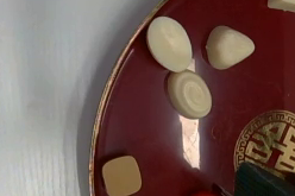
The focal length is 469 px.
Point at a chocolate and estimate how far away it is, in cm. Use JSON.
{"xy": [170, 43], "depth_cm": 31.0}
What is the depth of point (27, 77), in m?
0.309
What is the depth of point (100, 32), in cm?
31.7
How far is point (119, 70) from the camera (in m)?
0.308
